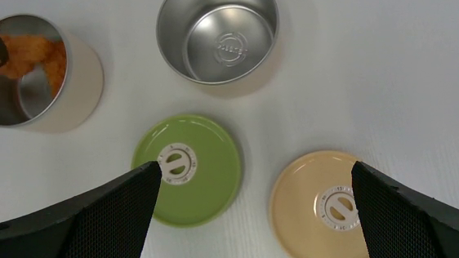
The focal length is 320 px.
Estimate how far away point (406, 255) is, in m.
0.095
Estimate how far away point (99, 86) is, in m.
0.352
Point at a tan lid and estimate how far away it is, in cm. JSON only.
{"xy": [314, 220], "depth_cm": 30.7}
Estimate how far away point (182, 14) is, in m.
0.328
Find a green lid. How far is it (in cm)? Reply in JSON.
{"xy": [194, 151], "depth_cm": 32.9}
